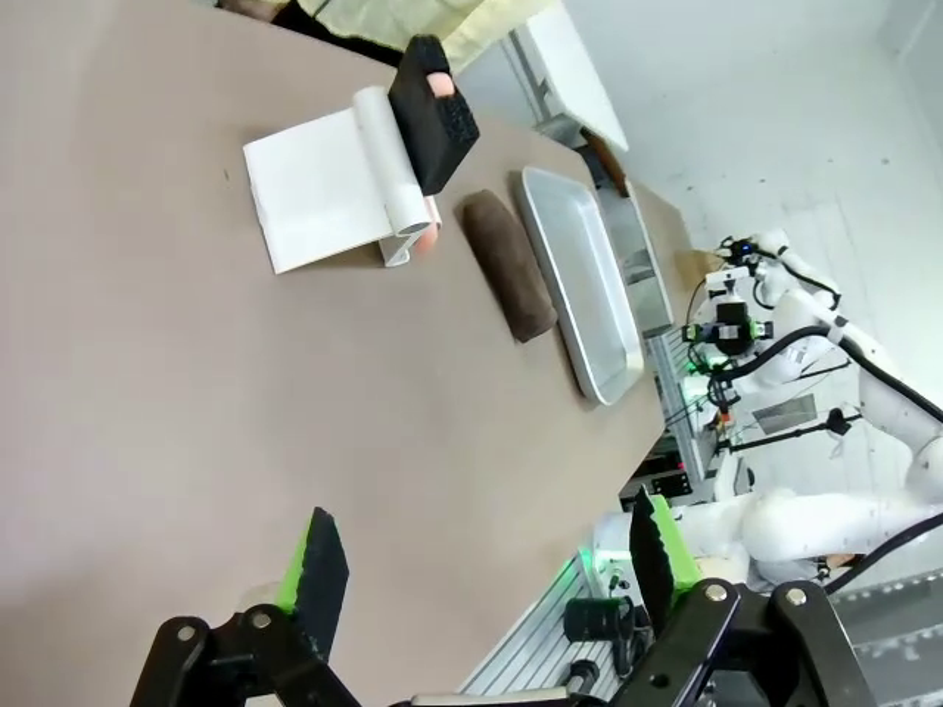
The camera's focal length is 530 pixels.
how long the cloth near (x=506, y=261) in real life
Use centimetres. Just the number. 18.3
